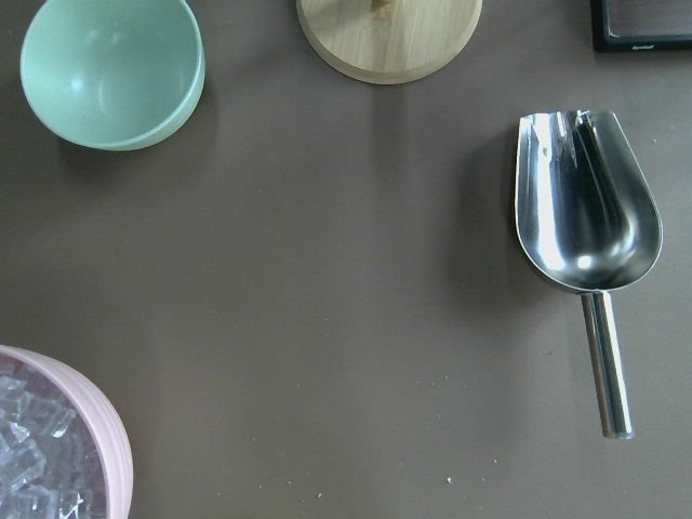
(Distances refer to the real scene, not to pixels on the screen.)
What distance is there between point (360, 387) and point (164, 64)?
0.982ft

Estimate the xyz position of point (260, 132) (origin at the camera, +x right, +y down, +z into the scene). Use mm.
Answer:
(-71, -102, 406)

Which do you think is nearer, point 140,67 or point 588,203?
point 588,203

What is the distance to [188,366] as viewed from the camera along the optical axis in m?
0.391

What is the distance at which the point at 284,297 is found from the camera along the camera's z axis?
0.392 meters

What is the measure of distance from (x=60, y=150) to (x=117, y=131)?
2.43 inches

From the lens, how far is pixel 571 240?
0.358 m

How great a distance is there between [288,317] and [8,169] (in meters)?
0.266

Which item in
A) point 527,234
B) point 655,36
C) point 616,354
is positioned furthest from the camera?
point 655,36

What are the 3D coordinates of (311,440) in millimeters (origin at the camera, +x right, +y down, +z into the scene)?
(-27, 139, 381)

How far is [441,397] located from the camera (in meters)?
0.378

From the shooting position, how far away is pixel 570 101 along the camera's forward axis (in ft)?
1.292

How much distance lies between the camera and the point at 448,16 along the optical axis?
1.299 feet

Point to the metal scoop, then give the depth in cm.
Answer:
(587, 207), 36.0 cm

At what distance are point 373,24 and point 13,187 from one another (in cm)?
32.4

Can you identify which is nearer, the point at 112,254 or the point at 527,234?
the point at 527,234

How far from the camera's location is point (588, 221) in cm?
35.7

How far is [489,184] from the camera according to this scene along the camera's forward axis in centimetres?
39.1
